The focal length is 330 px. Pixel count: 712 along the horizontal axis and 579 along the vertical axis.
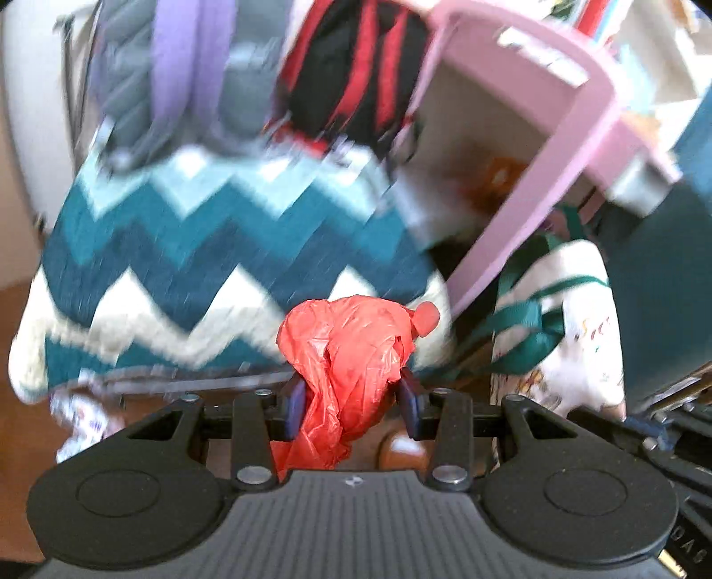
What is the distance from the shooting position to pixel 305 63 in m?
0.517

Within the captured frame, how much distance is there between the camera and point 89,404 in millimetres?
515

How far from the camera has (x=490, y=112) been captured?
0.779m

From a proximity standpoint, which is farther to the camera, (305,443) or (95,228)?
(95,228)

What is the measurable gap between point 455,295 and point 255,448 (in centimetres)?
55.8

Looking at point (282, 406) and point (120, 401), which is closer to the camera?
point (282, 406)

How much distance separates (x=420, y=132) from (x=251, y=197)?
39.9 cm

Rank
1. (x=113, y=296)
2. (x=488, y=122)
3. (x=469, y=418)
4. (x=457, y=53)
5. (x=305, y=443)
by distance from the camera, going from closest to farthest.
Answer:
(x=469, y=418) < (x=305, y=443) < (x=113, y=296) < (x=457, y=53) < (x=488, y=122)

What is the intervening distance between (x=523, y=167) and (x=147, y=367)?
109.6cm

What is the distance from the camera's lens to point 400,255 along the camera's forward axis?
51.6 cm

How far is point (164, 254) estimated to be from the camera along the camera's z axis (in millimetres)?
386

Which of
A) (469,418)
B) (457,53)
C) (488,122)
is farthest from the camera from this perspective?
(488,122)

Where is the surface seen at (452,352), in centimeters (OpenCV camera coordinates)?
(18.7, 10.8, 59.8)

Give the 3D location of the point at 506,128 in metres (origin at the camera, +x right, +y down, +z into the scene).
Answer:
(0.454, -0.493, 0.822)

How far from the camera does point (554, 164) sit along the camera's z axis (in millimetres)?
362

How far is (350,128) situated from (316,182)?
6.35 inches

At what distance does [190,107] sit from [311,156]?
0.854 ft

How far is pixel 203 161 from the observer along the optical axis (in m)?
0.521

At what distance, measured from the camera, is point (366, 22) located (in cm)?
48.3

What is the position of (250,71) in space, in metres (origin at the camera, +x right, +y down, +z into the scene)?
(-0.164, -0.357, 0.427)

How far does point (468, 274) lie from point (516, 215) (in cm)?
14.3

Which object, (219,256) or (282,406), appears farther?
(219,256)

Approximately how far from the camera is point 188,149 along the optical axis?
1.721 ft
